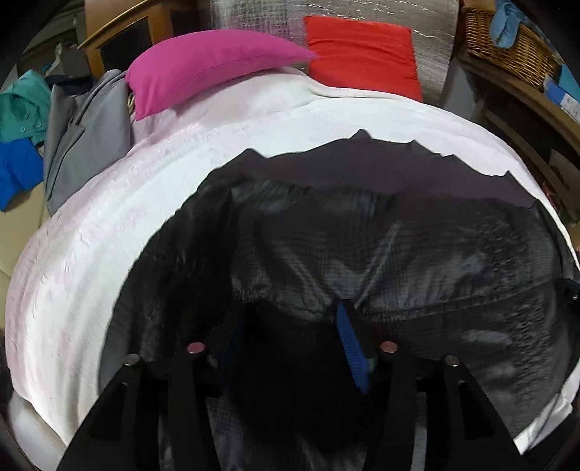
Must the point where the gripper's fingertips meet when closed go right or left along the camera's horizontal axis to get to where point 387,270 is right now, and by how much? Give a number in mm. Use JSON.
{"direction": "right", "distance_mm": 53}

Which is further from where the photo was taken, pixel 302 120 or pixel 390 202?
pixel 302 120

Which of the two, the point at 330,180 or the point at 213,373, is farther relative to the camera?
the point at 330,180

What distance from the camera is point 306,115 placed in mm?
372

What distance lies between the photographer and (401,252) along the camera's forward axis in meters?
0.118

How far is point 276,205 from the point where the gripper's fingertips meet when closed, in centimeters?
7.6

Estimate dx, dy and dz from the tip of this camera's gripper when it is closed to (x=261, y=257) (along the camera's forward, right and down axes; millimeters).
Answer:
(4, -17, -29)

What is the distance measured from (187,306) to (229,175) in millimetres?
129

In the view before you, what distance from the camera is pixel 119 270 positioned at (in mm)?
187

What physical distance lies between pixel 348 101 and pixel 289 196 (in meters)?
0.414

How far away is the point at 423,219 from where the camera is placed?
0.131 meters

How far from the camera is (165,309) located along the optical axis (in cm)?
10.7

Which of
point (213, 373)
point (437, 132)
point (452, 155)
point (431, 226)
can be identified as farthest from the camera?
point (437, 132)

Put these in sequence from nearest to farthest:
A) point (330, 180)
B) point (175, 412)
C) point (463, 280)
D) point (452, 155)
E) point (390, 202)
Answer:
1. point (175, 412)
2. point (463, 280)
3. point (390, 202)
4. point (330, 180)
5. point (452, 155)

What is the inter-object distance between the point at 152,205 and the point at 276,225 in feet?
0.622

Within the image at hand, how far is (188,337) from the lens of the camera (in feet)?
0.335

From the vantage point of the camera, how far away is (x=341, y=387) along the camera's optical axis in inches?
3.33

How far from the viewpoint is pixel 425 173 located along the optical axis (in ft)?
0.701

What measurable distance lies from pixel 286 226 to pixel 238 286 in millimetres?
51

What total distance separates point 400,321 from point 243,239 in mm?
109

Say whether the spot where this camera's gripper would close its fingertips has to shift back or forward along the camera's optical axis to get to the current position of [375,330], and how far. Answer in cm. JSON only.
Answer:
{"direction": "back", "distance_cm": 3.3}

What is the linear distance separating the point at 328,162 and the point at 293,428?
0.232 meters

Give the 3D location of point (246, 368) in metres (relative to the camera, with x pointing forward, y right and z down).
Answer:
(0.096, -0.021, 0.059)

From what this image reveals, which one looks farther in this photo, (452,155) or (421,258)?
(452,155)

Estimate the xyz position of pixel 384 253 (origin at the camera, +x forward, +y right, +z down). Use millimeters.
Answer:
(120, 54, 3)

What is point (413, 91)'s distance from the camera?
517 millimetres

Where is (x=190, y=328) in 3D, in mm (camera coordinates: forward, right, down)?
(105, -53, 43)
